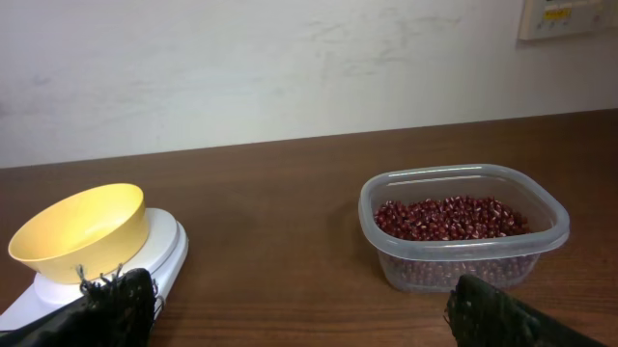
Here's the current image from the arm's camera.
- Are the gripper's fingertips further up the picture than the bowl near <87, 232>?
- no
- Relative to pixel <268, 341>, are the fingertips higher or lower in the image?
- higher
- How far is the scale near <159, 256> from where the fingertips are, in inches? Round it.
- 11 in
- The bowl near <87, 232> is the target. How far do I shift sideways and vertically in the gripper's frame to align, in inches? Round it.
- 10 in to the left and 5 in down
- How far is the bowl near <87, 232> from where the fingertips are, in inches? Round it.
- 14 in
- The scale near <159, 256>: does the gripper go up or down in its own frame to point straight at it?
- down
